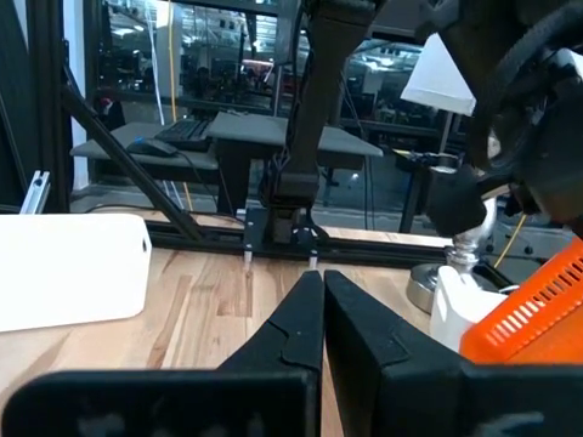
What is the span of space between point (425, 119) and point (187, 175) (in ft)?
9.977

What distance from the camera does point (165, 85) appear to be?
133.84 inches

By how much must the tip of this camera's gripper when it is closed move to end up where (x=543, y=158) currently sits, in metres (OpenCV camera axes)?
(0.146, -0.056, 0.133)

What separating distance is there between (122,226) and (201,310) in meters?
0.148

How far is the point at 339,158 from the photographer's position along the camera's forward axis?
1.021m

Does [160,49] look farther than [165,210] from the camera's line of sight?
Yes

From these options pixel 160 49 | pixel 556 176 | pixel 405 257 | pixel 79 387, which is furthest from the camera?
pixel 160 49

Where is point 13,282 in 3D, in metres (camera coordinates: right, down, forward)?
(-0.277, 0.064, 0.386)

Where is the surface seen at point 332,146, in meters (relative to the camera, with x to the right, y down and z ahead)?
(0.106, -0.190, 1.034)

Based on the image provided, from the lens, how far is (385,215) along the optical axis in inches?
136.13

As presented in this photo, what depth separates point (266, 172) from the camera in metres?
0.653

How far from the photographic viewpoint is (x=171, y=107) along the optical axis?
135.85 inches

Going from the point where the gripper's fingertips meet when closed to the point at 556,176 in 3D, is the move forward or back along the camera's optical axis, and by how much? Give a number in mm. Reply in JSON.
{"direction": "forward", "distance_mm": 126}

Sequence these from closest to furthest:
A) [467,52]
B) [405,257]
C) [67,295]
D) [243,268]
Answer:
1. [467,52]
2. [67,295]
3. [243,268]
4. [405,257]

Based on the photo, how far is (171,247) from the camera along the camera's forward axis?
25.07 inches

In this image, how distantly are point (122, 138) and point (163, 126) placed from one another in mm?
210

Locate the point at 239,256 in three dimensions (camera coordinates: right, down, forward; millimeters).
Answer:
(-84, 62, 640)

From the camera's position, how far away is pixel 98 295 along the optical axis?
423 millimetres

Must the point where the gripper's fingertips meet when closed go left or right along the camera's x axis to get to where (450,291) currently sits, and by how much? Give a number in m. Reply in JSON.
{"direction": "right", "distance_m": 0.177}

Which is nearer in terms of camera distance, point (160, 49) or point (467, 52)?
point (467, 52)

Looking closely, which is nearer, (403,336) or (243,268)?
(403,336)

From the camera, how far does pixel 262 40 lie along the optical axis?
3350mm

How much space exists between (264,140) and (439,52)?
0.560 metres

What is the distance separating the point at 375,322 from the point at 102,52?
3.893 m

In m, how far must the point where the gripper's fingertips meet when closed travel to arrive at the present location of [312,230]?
0.598

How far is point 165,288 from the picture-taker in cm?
51.9

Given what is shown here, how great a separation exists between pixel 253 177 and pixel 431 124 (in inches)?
117.45
